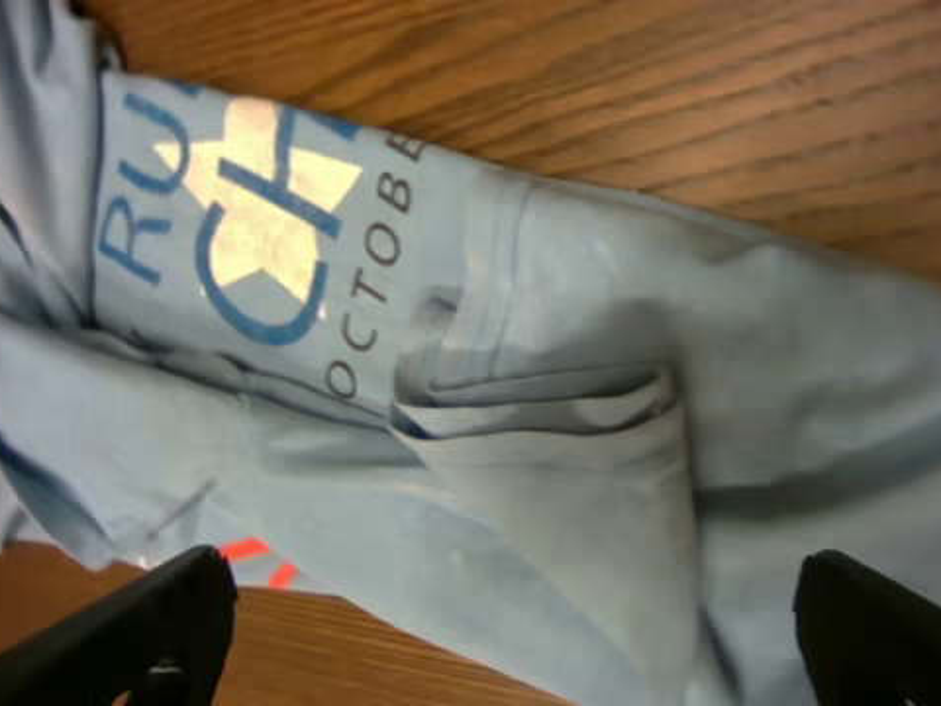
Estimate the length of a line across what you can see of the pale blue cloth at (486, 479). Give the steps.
Actual size ≈ 16.3 cm
Opposite edges: (447, 646), (557, 182)
Apparent size = sqrt((557 - 447)^2 + (646 - 182)^2) = 477 px
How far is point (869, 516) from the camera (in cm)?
18.2
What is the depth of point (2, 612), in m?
0.358
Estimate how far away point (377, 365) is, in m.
0.232
